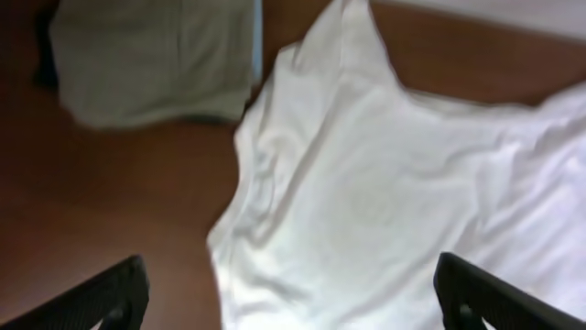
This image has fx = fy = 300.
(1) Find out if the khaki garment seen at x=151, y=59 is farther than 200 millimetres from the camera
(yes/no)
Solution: Yes.
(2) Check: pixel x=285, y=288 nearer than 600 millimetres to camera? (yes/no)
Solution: Yes.
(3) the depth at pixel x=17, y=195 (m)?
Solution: 0.437 metres.
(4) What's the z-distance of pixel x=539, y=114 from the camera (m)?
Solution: 0.445 metres.
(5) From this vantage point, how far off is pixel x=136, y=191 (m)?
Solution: 0.437 metres.
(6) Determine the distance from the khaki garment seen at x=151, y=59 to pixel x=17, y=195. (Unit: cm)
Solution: 28.8 centimetres.
